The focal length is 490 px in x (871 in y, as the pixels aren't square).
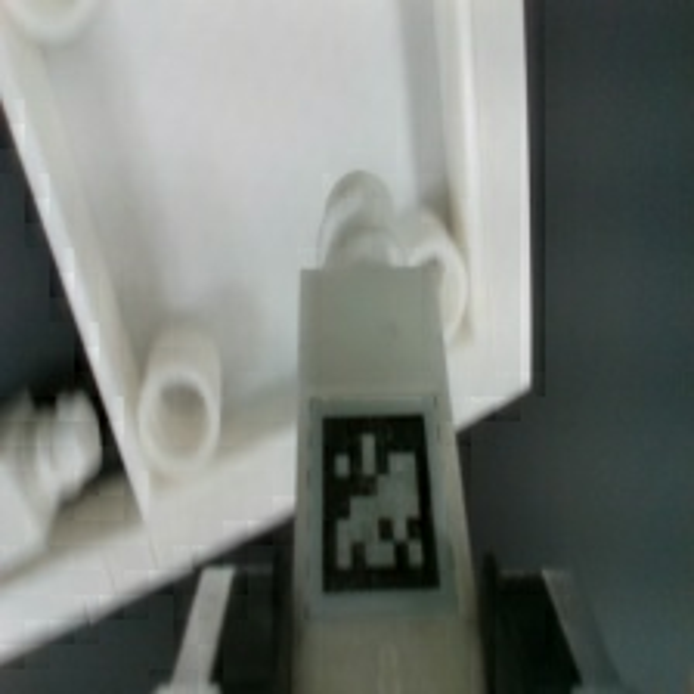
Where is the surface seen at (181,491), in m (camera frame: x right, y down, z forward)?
(-0.078, 0.039, 0.225)

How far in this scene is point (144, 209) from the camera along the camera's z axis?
211mm

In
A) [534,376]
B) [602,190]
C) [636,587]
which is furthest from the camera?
[636,587]

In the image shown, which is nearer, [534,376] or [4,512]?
[4,512]

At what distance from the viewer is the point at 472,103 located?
7.86 inches

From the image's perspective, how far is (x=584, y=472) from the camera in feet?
1.009

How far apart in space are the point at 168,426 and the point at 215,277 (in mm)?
43

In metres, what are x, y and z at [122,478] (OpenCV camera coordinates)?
(-0.111, 0.037, 0.238)

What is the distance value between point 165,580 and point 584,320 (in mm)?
246

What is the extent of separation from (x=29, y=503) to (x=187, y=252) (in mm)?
91

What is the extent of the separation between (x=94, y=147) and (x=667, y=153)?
275 millimetres

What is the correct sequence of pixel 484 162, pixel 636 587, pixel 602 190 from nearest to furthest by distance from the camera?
pixel 484 162 < pixel 602 190 < pixel 636 587

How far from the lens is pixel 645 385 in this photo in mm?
297

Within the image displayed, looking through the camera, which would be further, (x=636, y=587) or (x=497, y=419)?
(x=636, y=587)

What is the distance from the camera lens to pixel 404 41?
21.4 cm

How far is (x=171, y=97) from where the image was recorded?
0.202 meters

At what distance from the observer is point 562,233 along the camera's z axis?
257 mm

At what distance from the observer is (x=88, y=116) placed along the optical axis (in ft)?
0.647

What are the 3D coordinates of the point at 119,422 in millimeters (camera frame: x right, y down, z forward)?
(-101, 20, 212)

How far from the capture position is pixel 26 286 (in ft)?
0.693

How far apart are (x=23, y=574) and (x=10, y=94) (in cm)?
12.3

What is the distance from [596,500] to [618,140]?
0.445 ft

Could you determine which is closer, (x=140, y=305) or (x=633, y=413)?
(x=140, y=305)
